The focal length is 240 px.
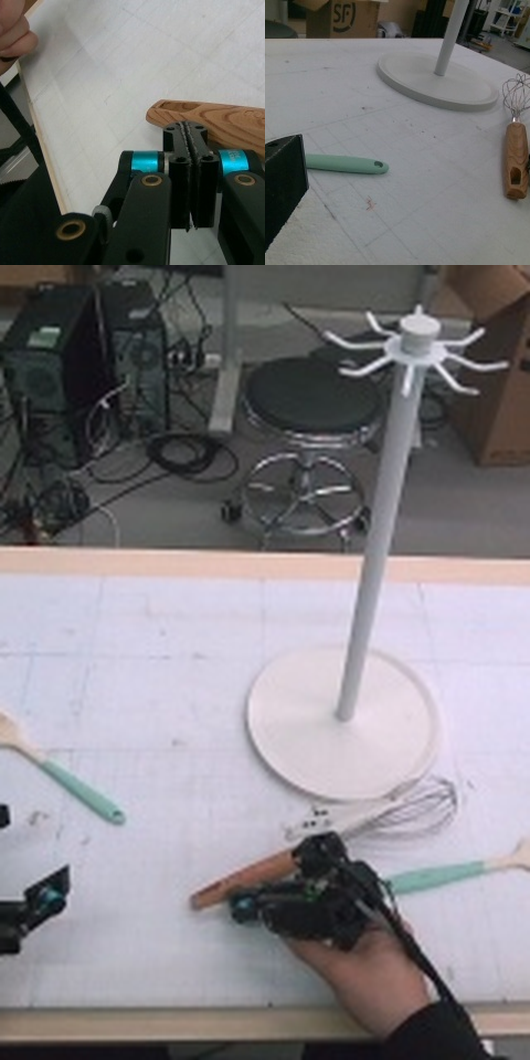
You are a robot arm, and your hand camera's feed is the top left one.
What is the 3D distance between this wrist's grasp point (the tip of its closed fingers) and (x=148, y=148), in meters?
0.023

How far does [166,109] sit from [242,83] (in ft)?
0.136

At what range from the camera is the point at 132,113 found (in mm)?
152

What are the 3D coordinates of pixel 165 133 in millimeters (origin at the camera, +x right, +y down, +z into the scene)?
(13, 1, 93)

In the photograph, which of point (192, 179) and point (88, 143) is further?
point (88, 143)

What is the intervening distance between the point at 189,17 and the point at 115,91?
0.236 ft

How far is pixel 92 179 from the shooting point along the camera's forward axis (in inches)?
5.78

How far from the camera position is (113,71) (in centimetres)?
18.4

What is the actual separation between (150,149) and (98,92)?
74 millimetres

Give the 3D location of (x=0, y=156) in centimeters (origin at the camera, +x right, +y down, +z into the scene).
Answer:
(-71.7, 13.0, 139.2)

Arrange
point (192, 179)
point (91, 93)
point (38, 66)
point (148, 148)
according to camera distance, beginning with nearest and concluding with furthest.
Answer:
point (192, 179) → point (148, 148) → point (91, 93) → point (38, 66)

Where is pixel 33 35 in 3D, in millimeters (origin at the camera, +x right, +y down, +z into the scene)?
(-98, -97, 250)

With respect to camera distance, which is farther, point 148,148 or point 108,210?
point 148,148

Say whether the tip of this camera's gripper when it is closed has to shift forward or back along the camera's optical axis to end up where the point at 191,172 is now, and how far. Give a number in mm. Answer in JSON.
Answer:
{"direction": "back", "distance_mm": 38}

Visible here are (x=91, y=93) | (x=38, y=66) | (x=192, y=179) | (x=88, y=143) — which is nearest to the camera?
(x=192, y=179)

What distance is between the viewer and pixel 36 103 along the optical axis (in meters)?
0.232

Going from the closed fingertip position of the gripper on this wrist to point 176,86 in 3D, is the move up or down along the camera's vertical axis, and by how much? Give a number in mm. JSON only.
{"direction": "up", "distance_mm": 33}

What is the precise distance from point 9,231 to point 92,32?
246mm

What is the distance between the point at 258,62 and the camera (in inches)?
4.51

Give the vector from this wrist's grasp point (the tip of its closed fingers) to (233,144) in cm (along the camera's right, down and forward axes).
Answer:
(1.6, -0.2, -2.7)

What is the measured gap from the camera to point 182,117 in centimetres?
10.2

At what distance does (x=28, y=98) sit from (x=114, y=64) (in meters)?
0.108

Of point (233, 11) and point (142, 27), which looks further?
point (142, 27)

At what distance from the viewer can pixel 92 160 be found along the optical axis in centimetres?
15.4

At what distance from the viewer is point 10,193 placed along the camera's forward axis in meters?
0.381

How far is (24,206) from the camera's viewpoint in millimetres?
304

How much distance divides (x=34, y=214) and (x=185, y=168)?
0.263 meters
